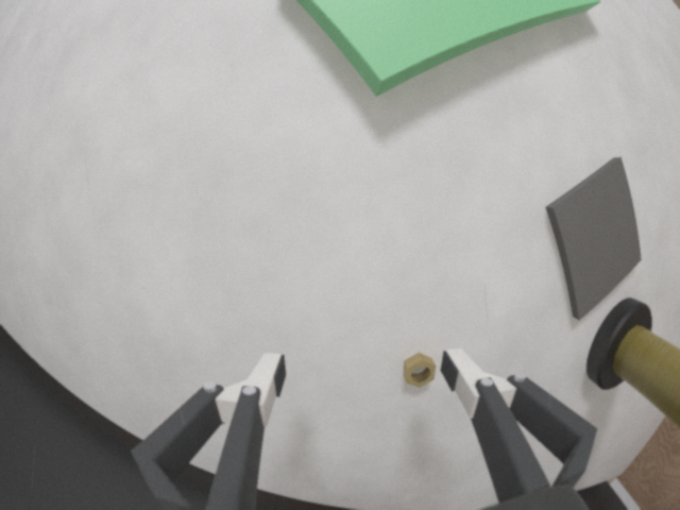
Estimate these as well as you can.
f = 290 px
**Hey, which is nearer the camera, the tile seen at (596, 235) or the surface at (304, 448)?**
the tile seen at (596, 235)

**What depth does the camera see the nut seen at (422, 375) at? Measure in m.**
roughly 0.173 metres

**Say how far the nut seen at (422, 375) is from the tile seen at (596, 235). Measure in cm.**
roughly 16.2 centimetres

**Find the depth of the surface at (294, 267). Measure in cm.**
roughly 16.4 centimetres

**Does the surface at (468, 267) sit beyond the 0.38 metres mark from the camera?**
no

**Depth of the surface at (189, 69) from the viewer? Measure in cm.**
roughly 13.9 centimetres

